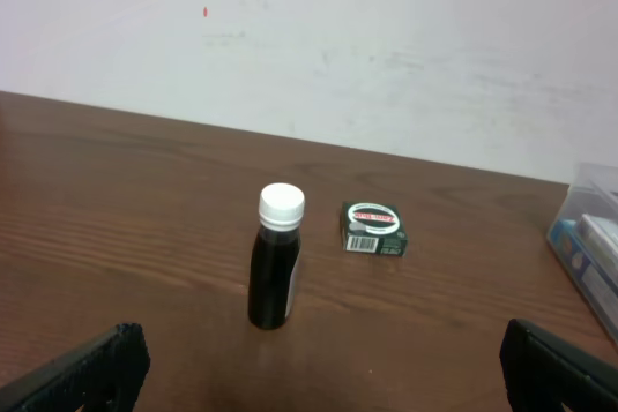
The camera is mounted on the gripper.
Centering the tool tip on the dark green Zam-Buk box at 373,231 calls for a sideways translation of six centimetres to the right.
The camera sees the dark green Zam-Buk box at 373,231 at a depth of thirty-eight centimetres.
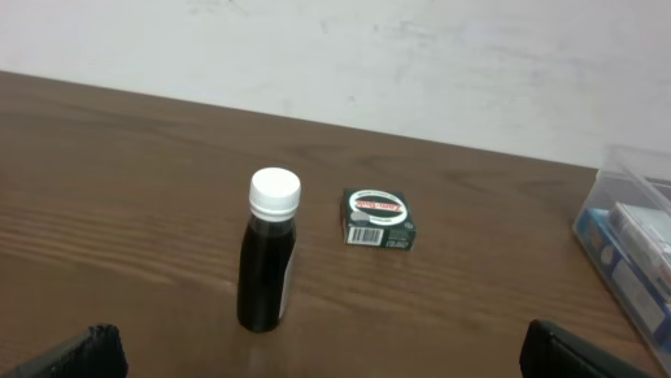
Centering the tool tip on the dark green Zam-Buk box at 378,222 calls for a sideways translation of six centimetres to the right.
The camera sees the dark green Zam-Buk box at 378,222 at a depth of thirty-eight centimetres.
